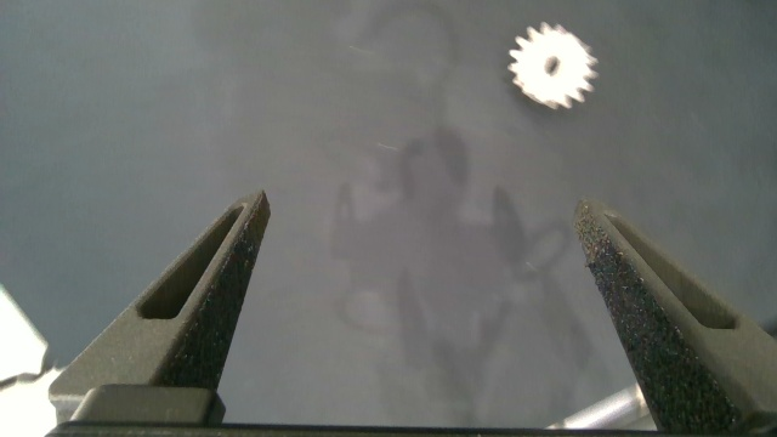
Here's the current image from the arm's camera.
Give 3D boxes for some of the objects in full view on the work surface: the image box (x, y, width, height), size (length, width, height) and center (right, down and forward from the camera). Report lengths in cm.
1. white gear: [509, 23, 88, 86], [5.1, 4.5, 2.5], [9.8, -9.3, 24.2] cm

